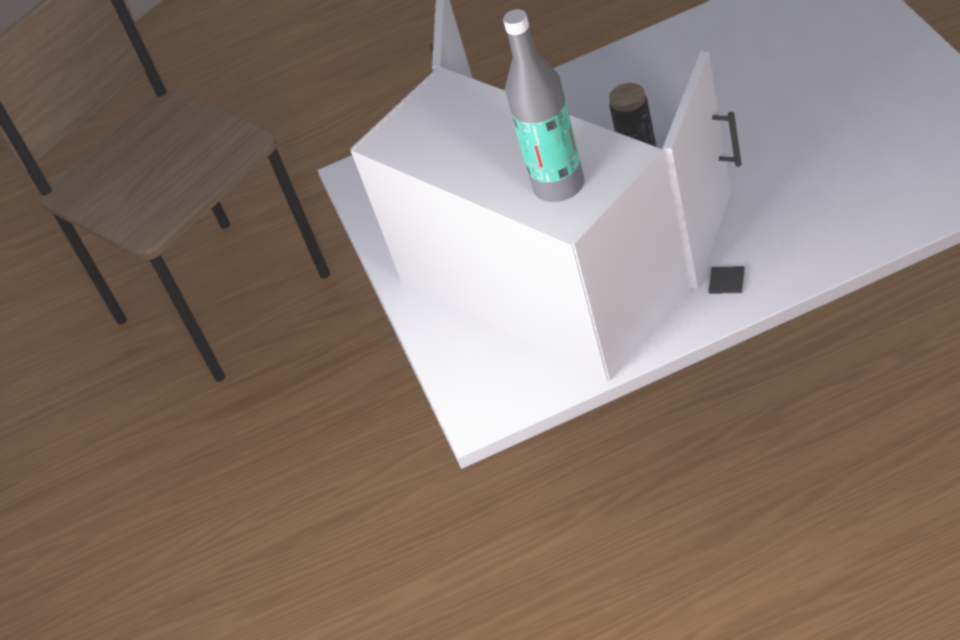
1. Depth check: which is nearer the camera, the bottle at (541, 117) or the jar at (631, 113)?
the bottle
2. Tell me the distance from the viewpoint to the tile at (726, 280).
2.49 m
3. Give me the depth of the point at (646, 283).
2.39 m
